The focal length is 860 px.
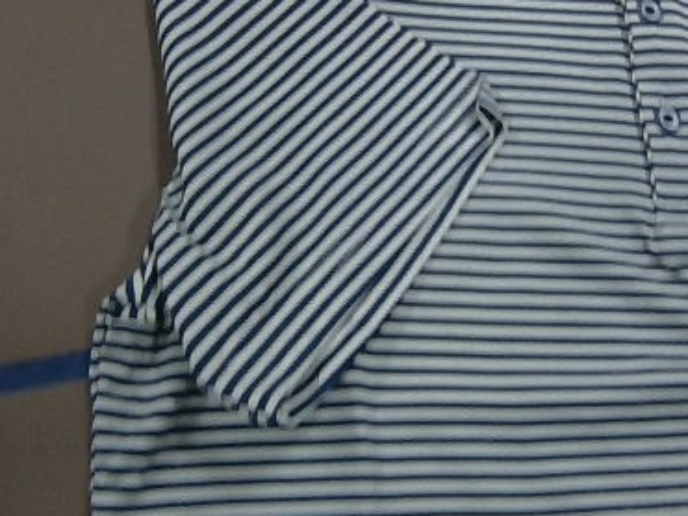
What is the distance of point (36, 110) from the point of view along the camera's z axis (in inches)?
12.68

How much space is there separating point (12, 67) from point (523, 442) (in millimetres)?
231

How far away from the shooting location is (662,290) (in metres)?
0.326

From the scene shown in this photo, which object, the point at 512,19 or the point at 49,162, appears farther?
the point at 512,19

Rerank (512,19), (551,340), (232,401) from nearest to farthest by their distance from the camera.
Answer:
(232,401) → (551,340) → (512,19)

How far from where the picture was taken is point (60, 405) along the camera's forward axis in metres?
0.295

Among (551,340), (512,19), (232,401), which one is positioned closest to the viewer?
(232,401)

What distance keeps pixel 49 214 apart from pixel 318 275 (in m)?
0.097

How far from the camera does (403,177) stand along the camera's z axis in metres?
0.326

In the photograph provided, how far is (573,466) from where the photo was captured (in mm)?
304

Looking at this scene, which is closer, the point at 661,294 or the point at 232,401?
the point at 232,401

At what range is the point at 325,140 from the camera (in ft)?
1.076

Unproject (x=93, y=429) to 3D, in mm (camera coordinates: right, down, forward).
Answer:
(-82, 56, 293)

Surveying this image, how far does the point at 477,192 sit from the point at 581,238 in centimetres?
4.4

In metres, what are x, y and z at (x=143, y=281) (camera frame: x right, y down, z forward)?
(-0.069, 0.008, 0.306)

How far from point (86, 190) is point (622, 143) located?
208 millimetres

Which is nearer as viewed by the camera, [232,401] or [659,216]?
[232,401]

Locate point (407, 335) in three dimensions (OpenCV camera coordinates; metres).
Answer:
(0.023, 0.028, 0.312)

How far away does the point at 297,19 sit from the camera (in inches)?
13.43

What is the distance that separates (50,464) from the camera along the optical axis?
290 mm

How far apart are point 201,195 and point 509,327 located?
12.2 centimetres

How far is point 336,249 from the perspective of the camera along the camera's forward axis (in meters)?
0.315

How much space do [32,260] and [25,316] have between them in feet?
0.064
